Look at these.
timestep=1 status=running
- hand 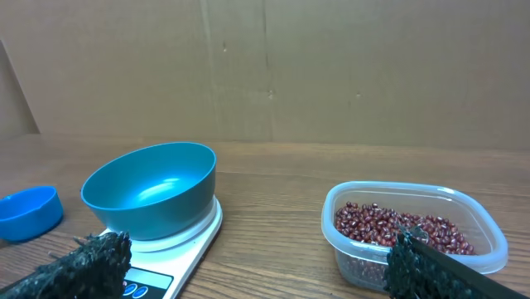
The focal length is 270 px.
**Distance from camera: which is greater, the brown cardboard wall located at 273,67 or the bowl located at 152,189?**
The brown cardboard wall, it's more distant.

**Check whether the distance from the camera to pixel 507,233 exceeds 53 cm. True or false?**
false

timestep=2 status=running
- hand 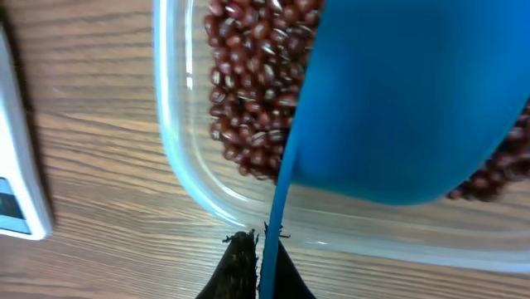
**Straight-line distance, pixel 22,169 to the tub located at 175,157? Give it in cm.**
11.6 cm

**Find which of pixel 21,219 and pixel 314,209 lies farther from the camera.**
That would be pixel 21,219.

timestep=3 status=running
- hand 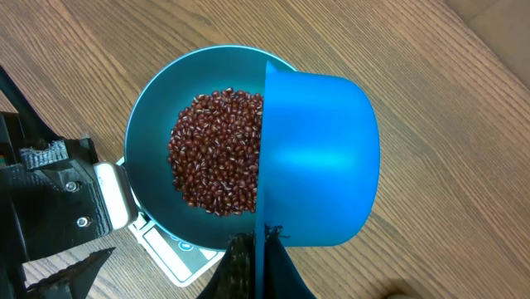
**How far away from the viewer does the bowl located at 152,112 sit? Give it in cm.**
Maybe 23.6 cm.

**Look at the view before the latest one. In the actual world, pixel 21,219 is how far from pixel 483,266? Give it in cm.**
I'd say 33.7 cm.

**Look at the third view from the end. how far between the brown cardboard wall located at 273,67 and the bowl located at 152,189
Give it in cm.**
Around 35.8 cm, point to point.

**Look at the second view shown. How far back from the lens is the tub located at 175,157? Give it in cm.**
Estimated at 18.6 cm.

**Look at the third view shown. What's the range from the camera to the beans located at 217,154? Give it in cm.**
26.0 cm, roughly.

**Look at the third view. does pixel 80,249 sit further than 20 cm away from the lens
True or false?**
true

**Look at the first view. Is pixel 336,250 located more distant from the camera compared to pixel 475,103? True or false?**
false

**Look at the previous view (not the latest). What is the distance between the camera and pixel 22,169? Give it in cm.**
Its depth is about 19.5 cm.

